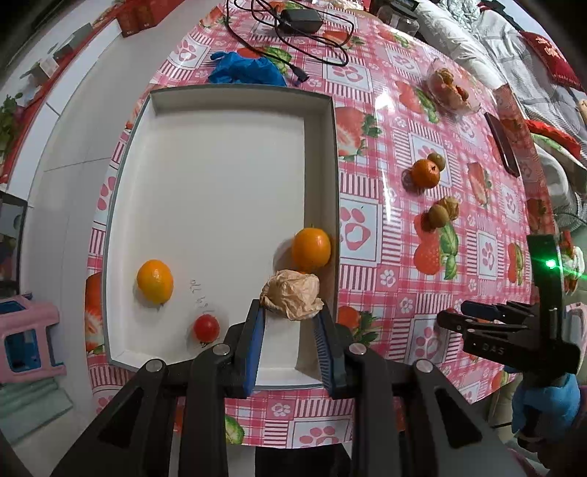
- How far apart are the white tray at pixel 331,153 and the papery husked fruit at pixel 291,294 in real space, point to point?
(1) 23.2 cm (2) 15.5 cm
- (2)
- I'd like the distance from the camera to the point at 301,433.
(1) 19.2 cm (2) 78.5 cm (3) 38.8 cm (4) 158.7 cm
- (1)
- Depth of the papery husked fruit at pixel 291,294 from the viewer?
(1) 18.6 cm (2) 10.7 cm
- (2)
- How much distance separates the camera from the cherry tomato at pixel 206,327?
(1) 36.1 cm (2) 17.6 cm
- (2)
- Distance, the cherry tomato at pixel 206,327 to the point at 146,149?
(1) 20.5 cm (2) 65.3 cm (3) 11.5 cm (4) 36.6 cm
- (1)
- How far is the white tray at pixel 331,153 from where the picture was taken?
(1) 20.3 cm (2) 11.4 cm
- (1)
